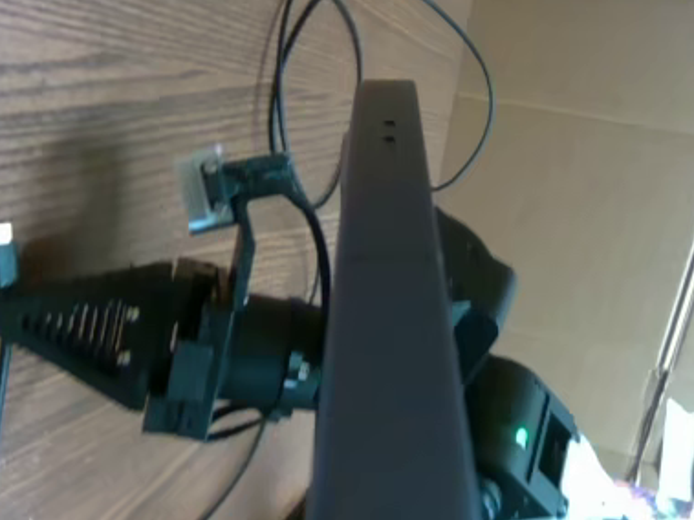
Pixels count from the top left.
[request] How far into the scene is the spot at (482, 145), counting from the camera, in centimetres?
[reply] 100.1 cm.
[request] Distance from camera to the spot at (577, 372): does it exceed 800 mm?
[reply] Yes
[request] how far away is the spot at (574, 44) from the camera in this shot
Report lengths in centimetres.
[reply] Maybe 94.2 cm.
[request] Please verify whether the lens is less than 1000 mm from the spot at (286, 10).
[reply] Yes
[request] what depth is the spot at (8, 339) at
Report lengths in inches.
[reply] It's 11.1 in away.
